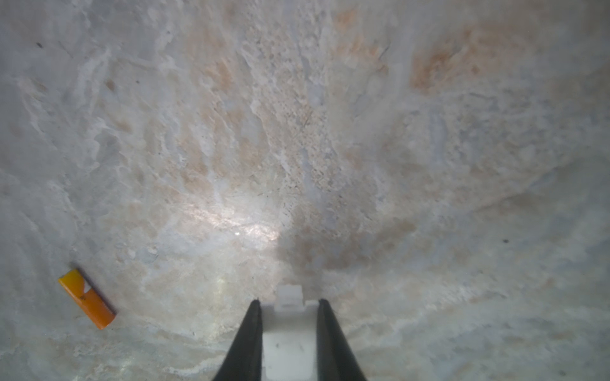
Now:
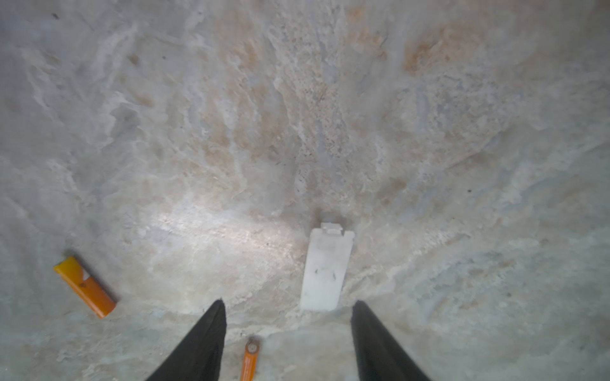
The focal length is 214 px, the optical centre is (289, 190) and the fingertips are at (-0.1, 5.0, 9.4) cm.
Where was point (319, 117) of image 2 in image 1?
[304, 145]
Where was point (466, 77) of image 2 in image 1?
[504, 94]
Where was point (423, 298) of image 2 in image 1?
[439, 359]
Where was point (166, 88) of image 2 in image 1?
[142, 113]
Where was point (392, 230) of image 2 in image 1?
[398, 278]
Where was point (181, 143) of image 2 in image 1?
[160, 169]
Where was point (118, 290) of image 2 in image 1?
[116, 303]
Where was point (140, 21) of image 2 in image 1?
[112, 44]
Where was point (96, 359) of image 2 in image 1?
[104, 360]
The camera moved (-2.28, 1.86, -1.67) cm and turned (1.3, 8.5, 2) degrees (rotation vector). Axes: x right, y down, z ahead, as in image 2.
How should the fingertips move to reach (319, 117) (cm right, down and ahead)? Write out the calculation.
Same point in image 1: (304, 145)
Lens distortion: small
Corrected for the turn = (304, 145) rotated by (-1.3, -8.5, -2) degrees = (271, 150)
Parallax in x = 271 - 319 = -48 px
Pixels from centre = 271 - 289 = -18 px
Depth = (focal length * move right - pixels from centre * move ahead) / parallax = (214 * (-2.28) - (-18) * (-1.67)) / (-48) = (-487.92 - 30.06) / (-48) = -517.98 / (-48) = 10.8 cm
Right of the camera: about 1.5 cm
Down from the camera: about -3.5 cm
Offset = (right, down, depth) - fingertips = (1.5, -3.5, 10.8) - (-0.1, 5.0, 9.4) = (1.6, -8.5, 1.4) cm
Is that point where the fingertips would close? no
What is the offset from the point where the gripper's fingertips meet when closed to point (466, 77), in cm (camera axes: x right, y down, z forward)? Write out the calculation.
Same point in image 1: (504, 94)
Lens distortion: small, but non-square pixels can throw off triangulation
Depth: about 10.1 cm
Right of the camera: about 8.4 cm
Down from the camera: about -5.0 cm
Offset = (right, down, depth) - fingertips = (8.4, -5.0, 10.1) - (-0.1, 5.0, 9.4) = (8.5, -10.0, 0.7) cm
Is that point where the fingertips would close? no
